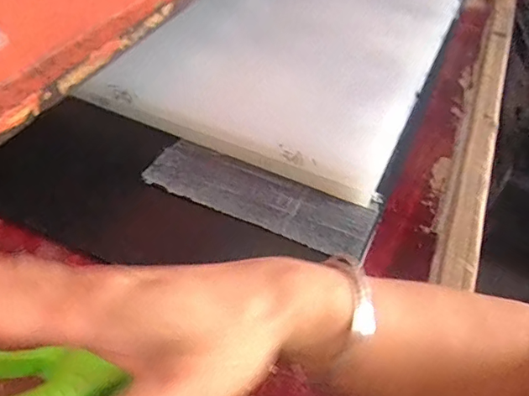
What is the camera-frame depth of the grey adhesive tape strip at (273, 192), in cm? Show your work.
Edge pixels: (150, 164), (371, 234)
Actual span across the line of sight ≈ 24.2 cm
Apparent span = sqrt((371 - 150)^2 + (234 - 164)^2) = 232 px
Focal length ≈ 490 px
Depth = focal length * actual span / apparent span = 490 * 24.2 / 232 = 51.1 cm
